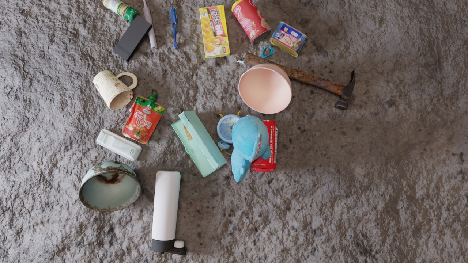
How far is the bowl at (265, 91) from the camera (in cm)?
94.6
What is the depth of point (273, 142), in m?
0.91
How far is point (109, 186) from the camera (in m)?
0.89
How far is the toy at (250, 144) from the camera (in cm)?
86.8
